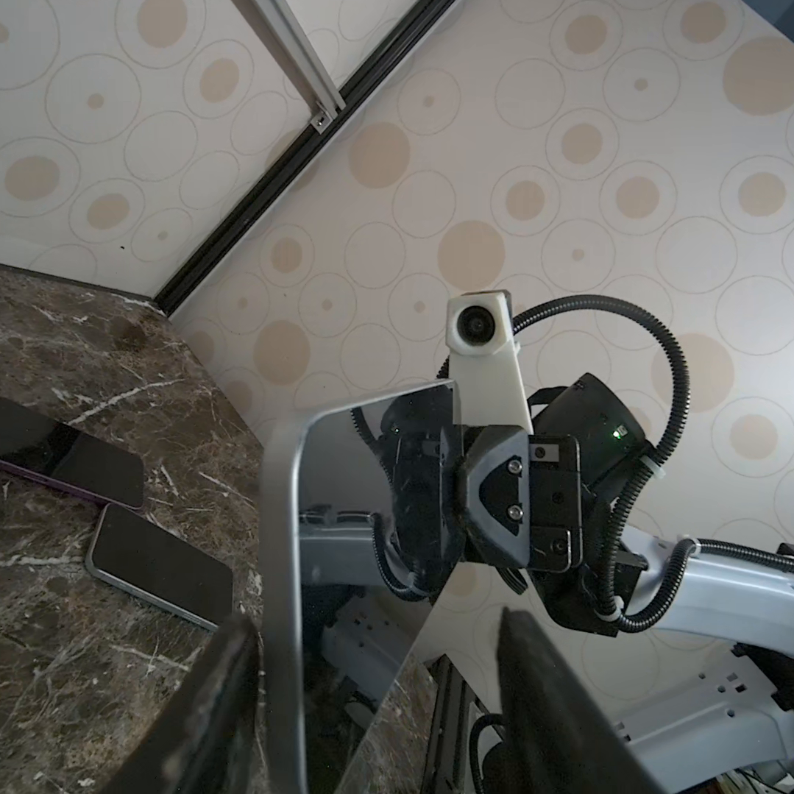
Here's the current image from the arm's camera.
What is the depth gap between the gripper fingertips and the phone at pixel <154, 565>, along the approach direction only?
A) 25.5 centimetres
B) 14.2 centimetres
A
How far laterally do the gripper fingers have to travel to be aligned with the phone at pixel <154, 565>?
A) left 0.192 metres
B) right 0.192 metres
A
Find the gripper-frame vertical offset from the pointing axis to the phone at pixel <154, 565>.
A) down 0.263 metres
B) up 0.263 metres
A
